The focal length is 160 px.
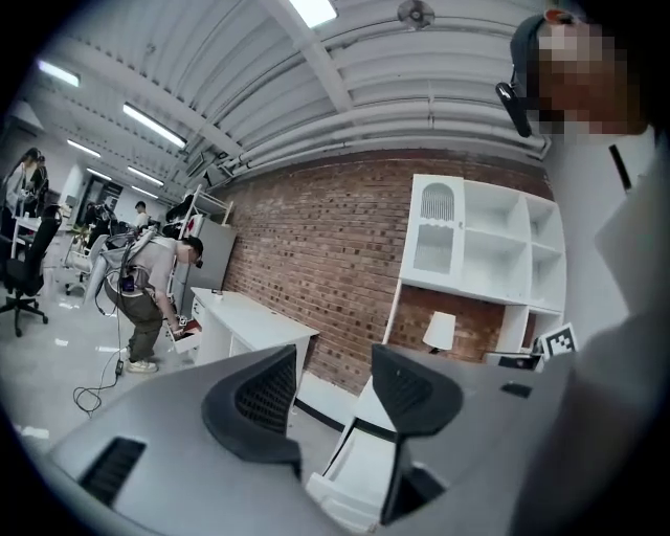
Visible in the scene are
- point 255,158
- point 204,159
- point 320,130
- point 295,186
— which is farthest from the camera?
point 204,159

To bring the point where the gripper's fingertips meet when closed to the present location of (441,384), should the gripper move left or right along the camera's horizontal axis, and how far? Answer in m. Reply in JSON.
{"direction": "right", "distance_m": 0.033}

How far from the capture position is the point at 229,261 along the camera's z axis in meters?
2.06

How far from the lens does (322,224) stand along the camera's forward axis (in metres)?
1.45

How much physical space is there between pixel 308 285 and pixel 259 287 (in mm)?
663

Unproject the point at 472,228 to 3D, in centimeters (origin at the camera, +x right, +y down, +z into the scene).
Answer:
(72.9, -20.0, 65.2)

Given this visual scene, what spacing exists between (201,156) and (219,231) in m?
1.80

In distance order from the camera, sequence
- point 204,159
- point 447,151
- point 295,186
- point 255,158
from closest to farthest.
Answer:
point 447,151
point 295,186
point 255,158
point 204,159

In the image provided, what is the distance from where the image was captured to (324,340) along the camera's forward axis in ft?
3.97

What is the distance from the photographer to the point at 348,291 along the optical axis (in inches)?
47.73

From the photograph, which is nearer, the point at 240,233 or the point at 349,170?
the point at 349,170

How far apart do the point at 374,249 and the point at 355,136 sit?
1194mm

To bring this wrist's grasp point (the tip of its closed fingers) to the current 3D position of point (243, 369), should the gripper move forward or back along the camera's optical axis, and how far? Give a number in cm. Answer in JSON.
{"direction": "back", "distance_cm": 5.4}

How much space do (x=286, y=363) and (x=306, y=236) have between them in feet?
4.90

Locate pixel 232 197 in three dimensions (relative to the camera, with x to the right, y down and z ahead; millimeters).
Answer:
(-1828, -1286, 2497)

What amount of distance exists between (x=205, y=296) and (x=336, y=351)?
1250mm

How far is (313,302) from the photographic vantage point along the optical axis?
1323 millimetres

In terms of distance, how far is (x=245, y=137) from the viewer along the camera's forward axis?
6.168ft

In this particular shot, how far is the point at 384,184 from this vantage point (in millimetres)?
1261

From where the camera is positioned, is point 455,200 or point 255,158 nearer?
point 455,200

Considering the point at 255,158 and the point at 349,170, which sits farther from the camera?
the point at 255,158

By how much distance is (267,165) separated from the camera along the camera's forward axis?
210.0 centimetres

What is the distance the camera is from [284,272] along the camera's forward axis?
153.7 centimetres

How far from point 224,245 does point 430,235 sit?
7.446 ft

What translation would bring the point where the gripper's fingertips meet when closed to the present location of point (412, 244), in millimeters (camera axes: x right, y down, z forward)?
(411, -171, 658)

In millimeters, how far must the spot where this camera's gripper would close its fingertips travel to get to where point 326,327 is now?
1200

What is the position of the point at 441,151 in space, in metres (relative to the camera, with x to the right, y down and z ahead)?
(0.998, -1.064, 1.087)
